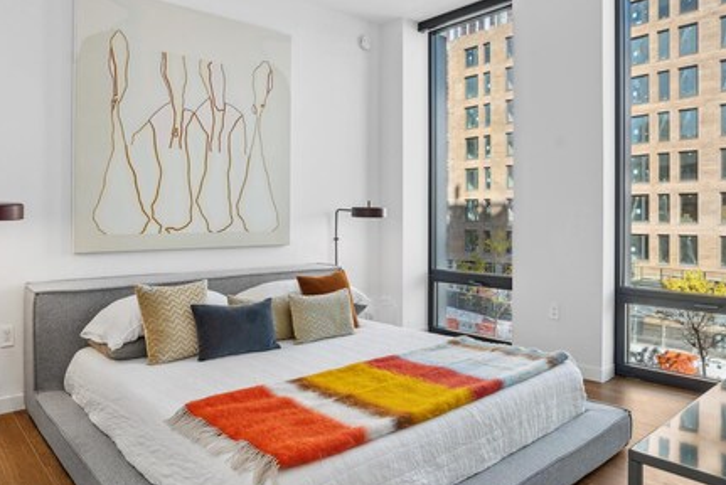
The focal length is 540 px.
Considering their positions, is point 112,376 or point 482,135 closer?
point 112,376

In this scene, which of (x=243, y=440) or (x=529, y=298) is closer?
(x=243, y=440)

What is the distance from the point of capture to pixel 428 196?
5.31m

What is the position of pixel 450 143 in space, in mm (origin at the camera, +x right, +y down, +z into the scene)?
(825, -944, 5215)

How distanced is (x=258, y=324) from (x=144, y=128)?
157 centimetres

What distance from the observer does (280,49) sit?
4.31 m

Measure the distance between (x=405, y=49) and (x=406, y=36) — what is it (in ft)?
0.46

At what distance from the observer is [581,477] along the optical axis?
2.54 m

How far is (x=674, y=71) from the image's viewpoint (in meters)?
3.83

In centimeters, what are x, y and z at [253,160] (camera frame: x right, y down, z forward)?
(-86, -64, 417)

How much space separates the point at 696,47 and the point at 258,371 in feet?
11.5

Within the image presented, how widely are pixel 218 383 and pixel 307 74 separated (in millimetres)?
2944

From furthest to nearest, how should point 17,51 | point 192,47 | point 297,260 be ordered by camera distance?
1. point 297,260
2. point 192,47
3. point 17,51

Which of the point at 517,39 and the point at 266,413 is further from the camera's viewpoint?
the point at 517,39

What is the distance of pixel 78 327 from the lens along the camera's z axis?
122 inches

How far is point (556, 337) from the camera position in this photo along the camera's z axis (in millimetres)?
4235

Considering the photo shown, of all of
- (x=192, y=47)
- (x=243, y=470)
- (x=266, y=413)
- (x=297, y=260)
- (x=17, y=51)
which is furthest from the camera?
(x=297, y=260)

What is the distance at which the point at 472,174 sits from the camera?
16.4 ft

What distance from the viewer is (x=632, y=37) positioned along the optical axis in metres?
4.01

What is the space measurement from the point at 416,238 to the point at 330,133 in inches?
50.8

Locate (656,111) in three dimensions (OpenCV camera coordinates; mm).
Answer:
(2055, -925, 3935)

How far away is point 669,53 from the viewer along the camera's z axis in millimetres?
3847

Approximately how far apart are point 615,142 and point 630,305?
1192mm
